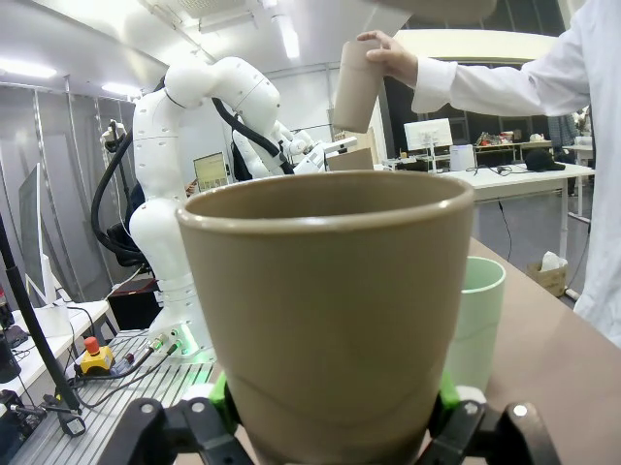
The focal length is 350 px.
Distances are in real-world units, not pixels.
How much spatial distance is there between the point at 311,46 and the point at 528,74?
14.561 feet

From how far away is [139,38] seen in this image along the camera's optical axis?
2.688 m

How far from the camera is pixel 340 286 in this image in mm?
62

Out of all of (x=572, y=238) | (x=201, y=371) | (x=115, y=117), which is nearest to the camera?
(x=201, y=371)

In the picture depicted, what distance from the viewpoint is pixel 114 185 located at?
13.344ft

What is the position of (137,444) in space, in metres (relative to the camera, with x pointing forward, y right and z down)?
(0.070, -0.044, 0.051)

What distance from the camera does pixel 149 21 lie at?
2.444 metres

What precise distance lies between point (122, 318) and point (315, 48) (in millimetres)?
4157

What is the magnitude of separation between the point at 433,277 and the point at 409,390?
0.031m

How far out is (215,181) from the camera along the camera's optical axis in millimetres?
3131

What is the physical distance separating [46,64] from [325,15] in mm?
3028

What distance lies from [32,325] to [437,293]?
0.633 meters

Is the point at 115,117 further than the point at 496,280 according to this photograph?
Yes

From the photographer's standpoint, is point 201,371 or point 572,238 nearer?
point 201,371

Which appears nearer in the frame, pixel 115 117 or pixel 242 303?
pixel 242 303

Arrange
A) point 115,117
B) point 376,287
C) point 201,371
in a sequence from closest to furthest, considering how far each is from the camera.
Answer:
point 376,287 → point 201,371 → point 115,117

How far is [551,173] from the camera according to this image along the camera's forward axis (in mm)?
1684

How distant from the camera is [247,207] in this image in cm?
10.7

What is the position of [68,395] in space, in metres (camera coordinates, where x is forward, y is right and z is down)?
(0.473, -0.436, 0.271)

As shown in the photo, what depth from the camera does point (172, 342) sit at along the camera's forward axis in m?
0.798

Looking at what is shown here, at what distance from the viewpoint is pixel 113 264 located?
13.708ft

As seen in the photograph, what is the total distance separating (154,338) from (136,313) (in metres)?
1.579

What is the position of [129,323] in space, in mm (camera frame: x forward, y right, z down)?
(2166, -1274, 549)
